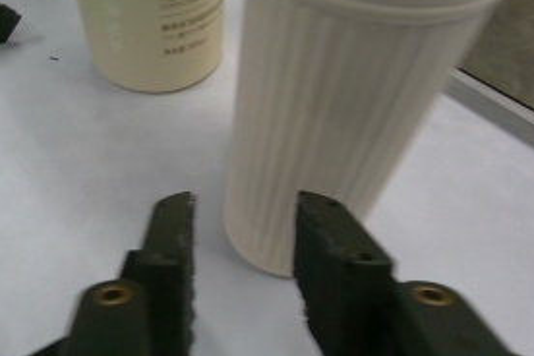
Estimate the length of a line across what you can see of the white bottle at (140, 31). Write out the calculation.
Physical size ≈ 7.1 cm
Endpoints: (86, 31), (221, 31)
Size in the image = 221 - 86 = 135 px
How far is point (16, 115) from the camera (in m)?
0.23
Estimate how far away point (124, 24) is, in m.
0.20
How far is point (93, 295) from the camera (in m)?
0.07
